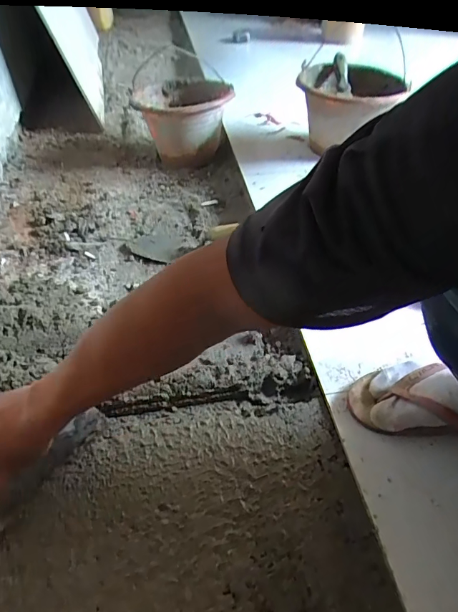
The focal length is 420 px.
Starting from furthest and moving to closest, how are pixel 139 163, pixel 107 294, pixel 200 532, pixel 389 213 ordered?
1. pixel 139 163
2. pixel 107 294
3. pixel 200 532
4. pixel 389 213

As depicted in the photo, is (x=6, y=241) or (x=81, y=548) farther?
(x=6, y=241)

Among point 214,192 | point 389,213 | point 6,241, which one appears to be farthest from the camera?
point 214,192

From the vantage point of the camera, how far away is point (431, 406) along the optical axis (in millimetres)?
533

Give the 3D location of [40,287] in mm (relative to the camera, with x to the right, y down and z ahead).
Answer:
(-357, -36, 801)

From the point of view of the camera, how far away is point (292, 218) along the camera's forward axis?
0.261m

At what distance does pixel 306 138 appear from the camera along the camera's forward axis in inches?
46.01

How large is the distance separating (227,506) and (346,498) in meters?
0.142

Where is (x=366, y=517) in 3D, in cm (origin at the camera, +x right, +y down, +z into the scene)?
(15.9, 24.4, 48.9)

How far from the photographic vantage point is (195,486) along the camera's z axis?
0.505 meters

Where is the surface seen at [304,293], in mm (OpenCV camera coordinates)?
(45, -8, 255)

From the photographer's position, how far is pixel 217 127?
113.2 cm

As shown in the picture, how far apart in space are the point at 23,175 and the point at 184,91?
1.711 ft

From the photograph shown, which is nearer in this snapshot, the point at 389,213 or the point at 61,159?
the point at 389,213

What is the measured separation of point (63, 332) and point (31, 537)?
0.294 m

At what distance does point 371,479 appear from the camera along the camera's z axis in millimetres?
513

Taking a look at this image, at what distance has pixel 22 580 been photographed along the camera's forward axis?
43.7 centimetres

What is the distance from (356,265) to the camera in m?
0.234

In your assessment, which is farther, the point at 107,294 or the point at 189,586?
the point at 107,294

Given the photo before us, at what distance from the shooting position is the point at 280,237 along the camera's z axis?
0.867ft

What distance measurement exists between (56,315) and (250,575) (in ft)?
1.545

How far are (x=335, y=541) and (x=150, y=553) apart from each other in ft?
0.666

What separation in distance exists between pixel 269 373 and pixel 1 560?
0.386 metres
